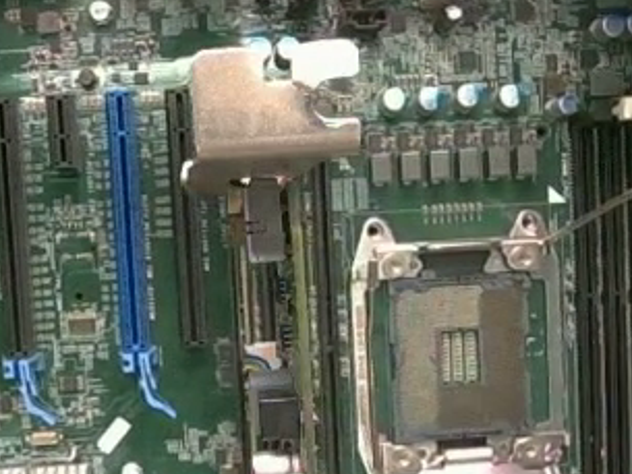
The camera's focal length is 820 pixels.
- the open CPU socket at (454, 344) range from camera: 0.300 metres
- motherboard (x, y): (83, 359)
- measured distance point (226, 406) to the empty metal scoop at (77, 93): Not in view
